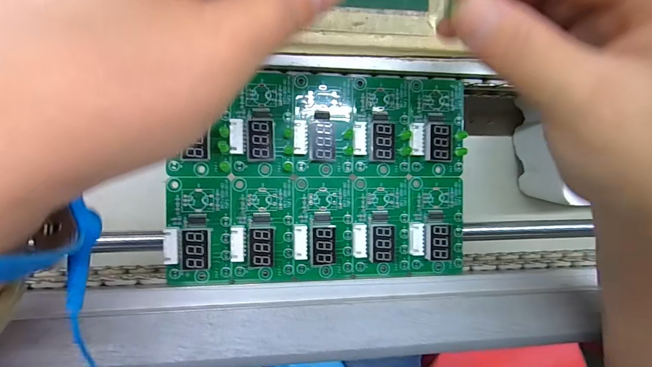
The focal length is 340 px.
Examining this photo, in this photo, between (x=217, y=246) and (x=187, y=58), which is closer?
(x=187, y=58)

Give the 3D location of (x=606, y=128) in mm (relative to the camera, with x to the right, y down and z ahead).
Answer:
(91, -18, 110)

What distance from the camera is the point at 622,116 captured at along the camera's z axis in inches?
4.24

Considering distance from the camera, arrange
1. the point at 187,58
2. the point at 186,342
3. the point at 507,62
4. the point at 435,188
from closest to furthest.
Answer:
1. the point at 187,58
2. the point at 507,62
3. the point at 186,342
4. the point at 435,188

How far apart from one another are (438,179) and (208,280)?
0.156 m

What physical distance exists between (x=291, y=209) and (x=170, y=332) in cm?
9.6

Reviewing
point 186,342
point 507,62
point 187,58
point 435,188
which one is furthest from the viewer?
point 435,188

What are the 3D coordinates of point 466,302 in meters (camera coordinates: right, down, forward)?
(0.085, 0.072, 0.205)

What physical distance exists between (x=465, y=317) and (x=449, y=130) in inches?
4.52

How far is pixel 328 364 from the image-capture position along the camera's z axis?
1.169ft

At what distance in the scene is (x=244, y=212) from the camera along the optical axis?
0.200 meters

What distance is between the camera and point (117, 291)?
0.194 meters

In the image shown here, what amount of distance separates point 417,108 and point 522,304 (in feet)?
0.460

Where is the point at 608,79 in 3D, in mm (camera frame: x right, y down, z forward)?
(90, -33, 107)

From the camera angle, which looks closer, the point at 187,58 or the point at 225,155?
the point at 187,58

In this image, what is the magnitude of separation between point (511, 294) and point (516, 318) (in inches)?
0.60

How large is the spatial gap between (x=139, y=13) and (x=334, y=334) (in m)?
0.184

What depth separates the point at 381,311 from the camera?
0.200 meters

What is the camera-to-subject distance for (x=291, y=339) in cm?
19.5

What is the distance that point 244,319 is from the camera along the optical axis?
0.624 feet

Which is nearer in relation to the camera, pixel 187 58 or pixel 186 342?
pixel 187 58

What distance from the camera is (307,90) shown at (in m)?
0.205

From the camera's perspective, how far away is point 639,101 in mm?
106
